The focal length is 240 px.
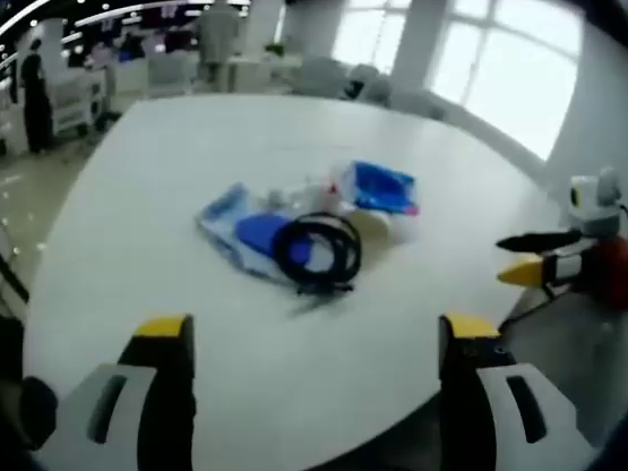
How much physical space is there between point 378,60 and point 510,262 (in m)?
3.551

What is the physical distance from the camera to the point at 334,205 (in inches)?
14.90

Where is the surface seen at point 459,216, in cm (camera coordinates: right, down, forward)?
(34.1, -3.9, 48.8)

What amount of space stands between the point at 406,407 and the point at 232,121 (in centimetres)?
75.4

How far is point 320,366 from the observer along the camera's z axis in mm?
213

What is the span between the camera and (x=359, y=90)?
2.214 metres

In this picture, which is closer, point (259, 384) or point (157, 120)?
point (259, 384)

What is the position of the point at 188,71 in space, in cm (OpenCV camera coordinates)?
(-115.0, -146.2, 159.0)

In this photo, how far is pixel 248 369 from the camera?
0.196 meters

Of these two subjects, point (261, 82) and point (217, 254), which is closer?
point (217, 254)

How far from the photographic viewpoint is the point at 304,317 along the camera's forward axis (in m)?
0.251

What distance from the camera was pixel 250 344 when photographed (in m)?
0.215

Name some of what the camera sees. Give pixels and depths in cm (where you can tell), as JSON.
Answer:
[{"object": "coiled black cable", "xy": [320, 250]}, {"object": "blue-and-clear plastic bag", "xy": [238, 225]}, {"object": "white table", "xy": [168, 180], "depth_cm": 36.9}, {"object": "blue tissue pack", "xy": [380, 188], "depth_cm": 35.1}]

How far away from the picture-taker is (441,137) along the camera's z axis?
3.636ft

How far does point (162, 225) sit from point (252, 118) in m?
0.522

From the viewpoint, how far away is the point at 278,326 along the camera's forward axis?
0.237 meters

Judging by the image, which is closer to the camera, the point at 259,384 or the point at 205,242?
the point at 259,384

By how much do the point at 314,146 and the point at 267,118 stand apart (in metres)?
0.236
